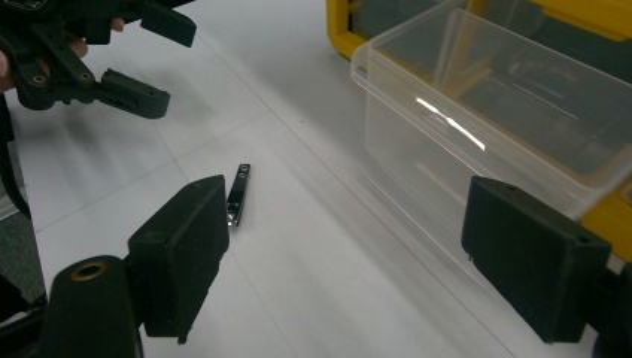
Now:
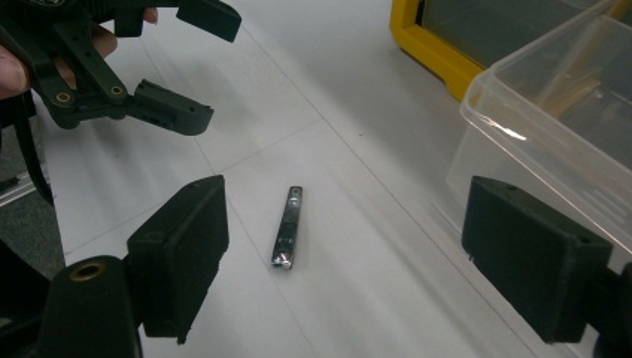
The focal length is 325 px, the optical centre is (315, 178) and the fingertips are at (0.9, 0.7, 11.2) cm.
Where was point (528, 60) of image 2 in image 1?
[405, 41]
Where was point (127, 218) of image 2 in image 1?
[96, 198]
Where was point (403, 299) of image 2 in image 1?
[335, 248]
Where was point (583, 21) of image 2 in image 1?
[441, 12]
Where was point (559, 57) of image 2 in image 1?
[439, 44]
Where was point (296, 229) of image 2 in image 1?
[243, 195]
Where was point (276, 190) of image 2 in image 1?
[229, 168]
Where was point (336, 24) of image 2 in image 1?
[284, 35]
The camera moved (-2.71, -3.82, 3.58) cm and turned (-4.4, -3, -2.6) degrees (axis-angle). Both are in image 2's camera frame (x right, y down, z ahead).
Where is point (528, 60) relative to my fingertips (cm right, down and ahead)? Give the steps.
Same point in image 1: (405, 41)
Lens distortion: small
Without the rotation = (405, 41) rotated by (4.4, 3, 2.6) degrees = (434, 13)
Shift in x = 434 - 528 = -94 px
Pixels from centre = 434 - 315 = 119 px
Depth = (focal length · move right - pixels from centre · move ahead) / shift = (325 · (-2.71) - 119 · 3.58) / (-94) = (-880.75 - 426.02) / (-94) = -1306.77 / (-94) = 13.9 cm
Right of the camera = (x - centre x) · depth / focal length = (528 - 315) · 13.9 / 325 = 9.1 cm
Down from the camera = (y - centre y) · depth / focal length = (60 - 178) · 13.9 / 325 = -5.0 cm
From the fingertips = (right, down, depth) - fingertips = (9.1, -5.0, 13.9) - (0.9, 0.7, 11.2) = (8.2, -5.7, 2.7) cm
Between the fingers? no
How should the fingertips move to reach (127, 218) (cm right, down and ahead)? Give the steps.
Same point in image 1: (96, 198)
Lens distortion: small
Without the rotation = (96, 198) rotated by (4.4, 3, 2.6) degrees = (120, 164)
Shift in y = 164 - 218 = -54 px
Pixels from centre = 164 - 178 = -14 px
Depth = (focal length · move down - pixels from centre · move ahead) / shift = (325 · (-3.82) - (-14) · 3.58) / (-54) = (-1241.5 - (-50.12)) / (-54) = -1191.38 / (-54) = 22.1 cm
Right of the camera = (x - centre x) · depth / focal length = (127 - 315) · 22.1 / 325 = -12.8 cm
Down from the camera = (y - centre y) · depth / focal length = (218 - 178) · 22.1 / 325 = 2.7 cm
From the fingertips = (right, down, depth) - fingertips = (-12.8, 2.7, 22.1) - (0.9, 0.7, 11.2) = (-13.7, 2.0, 10.9) cm
Between the fingers? no
